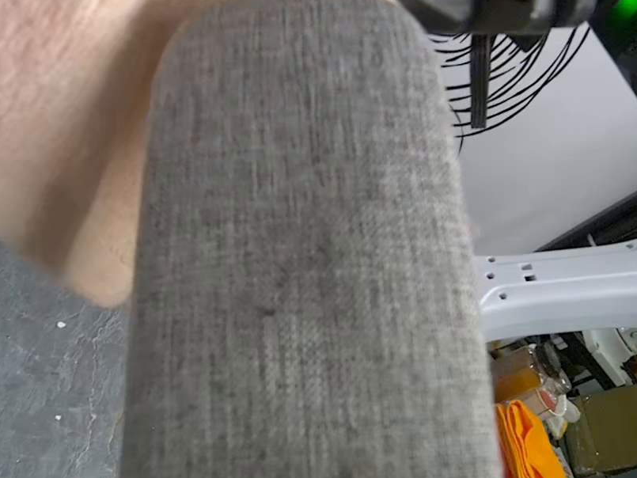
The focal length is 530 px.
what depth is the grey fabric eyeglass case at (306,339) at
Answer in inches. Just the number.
3.2

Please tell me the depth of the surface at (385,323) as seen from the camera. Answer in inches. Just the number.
3.3

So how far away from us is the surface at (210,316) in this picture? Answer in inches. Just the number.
3.3

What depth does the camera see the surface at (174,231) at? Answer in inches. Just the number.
3.6

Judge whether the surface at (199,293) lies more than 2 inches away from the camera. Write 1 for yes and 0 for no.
1

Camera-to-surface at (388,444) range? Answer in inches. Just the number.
3.0

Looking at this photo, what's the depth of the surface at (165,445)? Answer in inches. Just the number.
3.0

